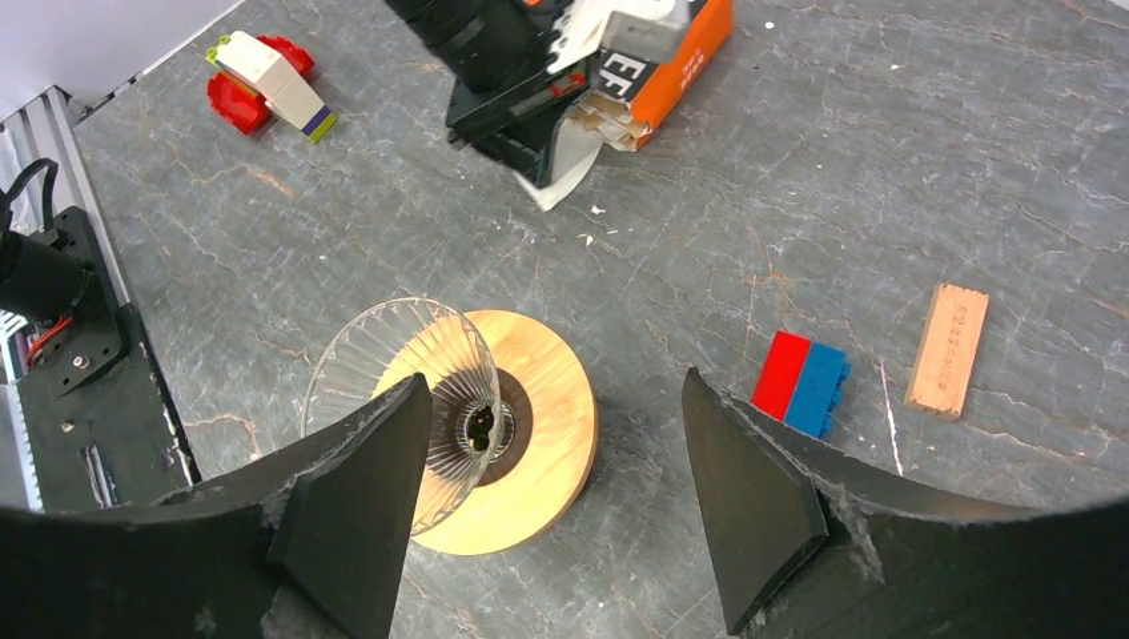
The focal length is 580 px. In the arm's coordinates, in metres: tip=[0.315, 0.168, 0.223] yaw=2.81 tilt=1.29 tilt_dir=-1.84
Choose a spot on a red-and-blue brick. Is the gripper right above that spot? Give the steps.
Red-and-blue brick: pixel (799, 384)
Where the gripper would land: (639, 486)
Gap right in the picture ≈ 0.093 m
Gap up in the picture ≈ 0.048 m
Picture right, in the arm's axes = (cos(yaw), sin(yaw)) = (cos(2.81), sin(2.81)) = (-0.946, 0.326)
Picture up, in the arm's axes = (-sin(yaw), cos(yaw)) = (-0.326, -0.946)
Move = gap right · picture right + gap up · picture up = 0.093 · (-0.946, 0.326) + 0.048 · (-0.326, -0.946) = (-0.104, -0.015) m
Target = tip + move = (0.315, 0.168) + (-0.104, -0.015) = (0.211, 0.153) m
Length of the move = √((-0.104)² + (-0.015)²) = 0.105 m
Lined up (within 0.02 m)? 0.105 ≥ 0.02, so no
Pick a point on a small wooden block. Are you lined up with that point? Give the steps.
Small wooden block: pixel (949, 349)
Where the gripper would land: (639, 486)
Gap right in the picture ≈ 0.177 m
Gap up in the picture ≈ 0.066 m
Picture right, in the arm's axes = (cos(yaw), sin(yaw)) = (cos(2.81), sin(2.81)) = (-0.946, 0.326)
Picture up, in the arm's axes = (-sin(yaw), cos(yaw)) = (-0.326, -0.946)
Move = gap right · picture right + gap up · picture up = 0.177 · (-0.946, 0.326) + 0.066 · (-0.326, -0.946) = (-0.189, -0.005) m
Target = tip + move = (0.315, 0.168) + (-0.189, -0.005) = (0.126, 0.163) m
Length of the move = √((-0.189)² + (-0.005)²) = 0.189 m
Lined up (within 0.02 m)? 0.189 ≥ 0.02, so no
